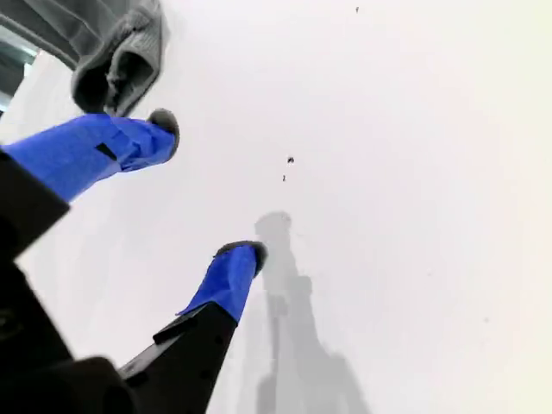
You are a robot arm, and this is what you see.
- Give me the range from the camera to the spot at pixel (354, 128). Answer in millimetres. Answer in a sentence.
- I'd estimate 151 millimetres.
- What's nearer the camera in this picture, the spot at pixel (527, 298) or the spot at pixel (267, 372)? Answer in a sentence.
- That's the spot at pixel (527, 298).
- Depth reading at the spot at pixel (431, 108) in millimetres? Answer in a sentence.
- It's roughly 134 millimetres from the lens.
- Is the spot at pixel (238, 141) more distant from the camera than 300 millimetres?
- No
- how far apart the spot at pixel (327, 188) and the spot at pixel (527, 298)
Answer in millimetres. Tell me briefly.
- 75 millimetres
